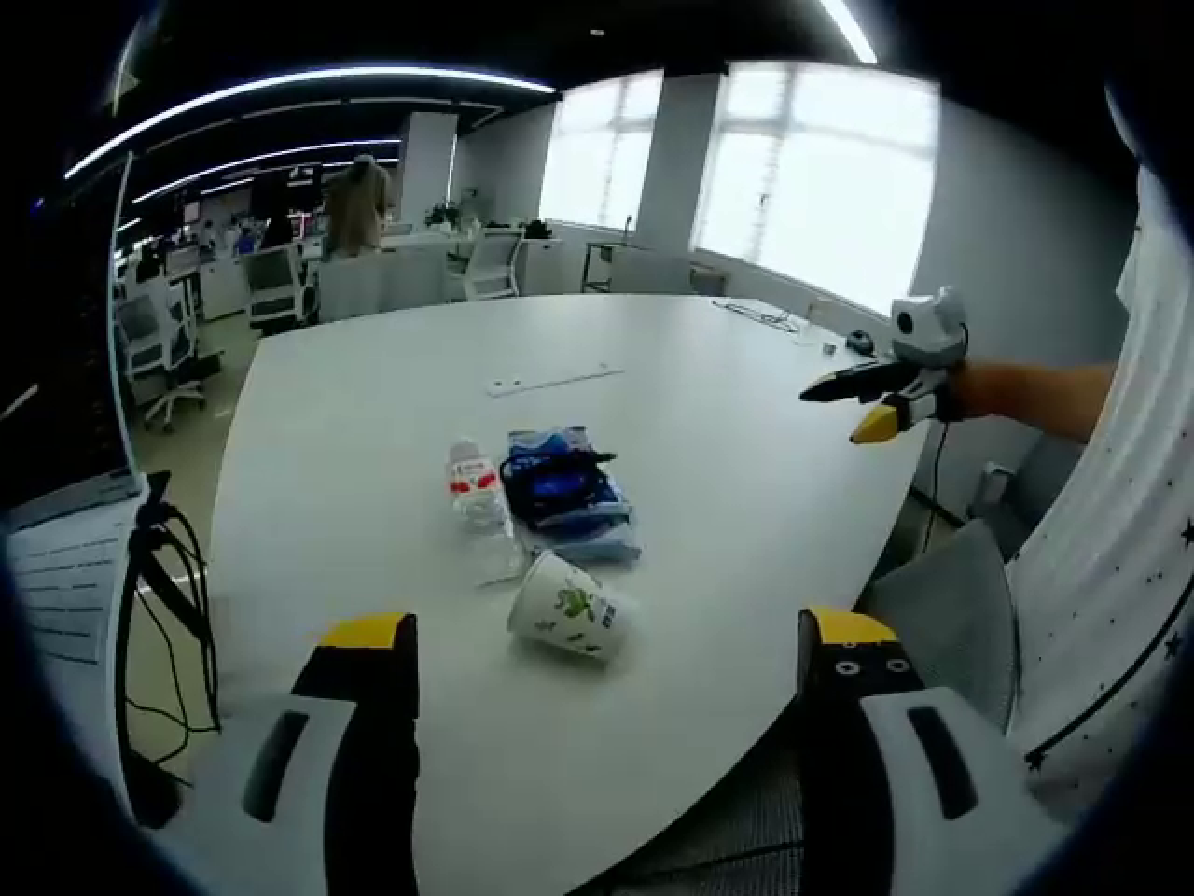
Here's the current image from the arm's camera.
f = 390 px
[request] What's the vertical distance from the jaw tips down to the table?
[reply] 18.7 cm
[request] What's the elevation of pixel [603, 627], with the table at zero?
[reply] 5.0 cm
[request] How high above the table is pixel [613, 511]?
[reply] 2.6 cm
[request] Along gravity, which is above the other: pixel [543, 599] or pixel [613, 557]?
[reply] Pixel [543, 599]
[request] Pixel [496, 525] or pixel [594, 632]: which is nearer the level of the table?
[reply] Pixel [496, 525]
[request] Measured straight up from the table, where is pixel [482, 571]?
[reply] 0.0 cm
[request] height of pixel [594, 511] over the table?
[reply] 3.2 cm
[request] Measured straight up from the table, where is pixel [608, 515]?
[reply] 2.1 cm
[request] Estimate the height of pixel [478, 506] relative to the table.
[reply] 4.9 cm
